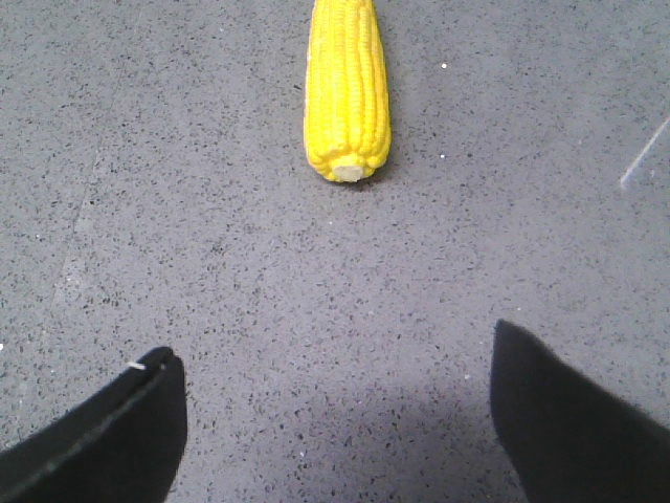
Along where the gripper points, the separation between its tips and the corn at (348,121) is 0.200 m.
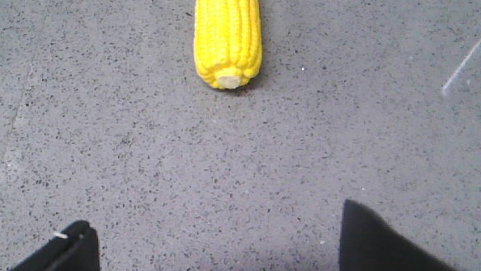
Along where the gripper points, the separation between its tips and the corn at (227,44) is 0.198 m.
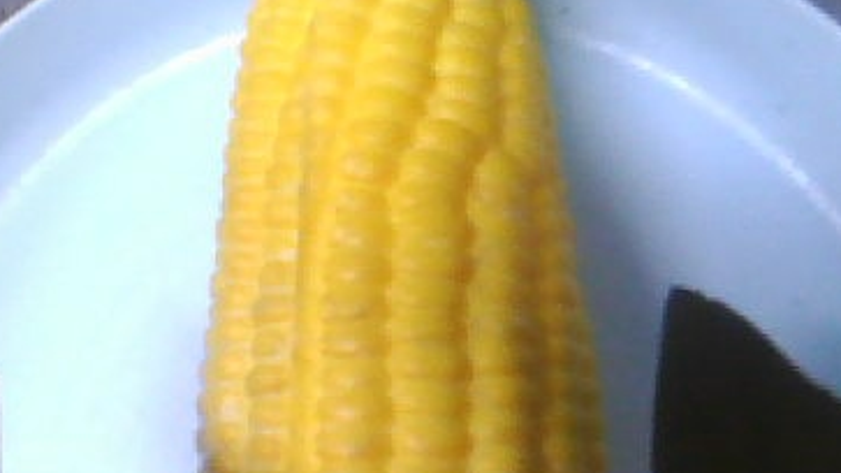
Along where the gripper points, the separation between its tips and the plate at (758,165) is 0.056 m.
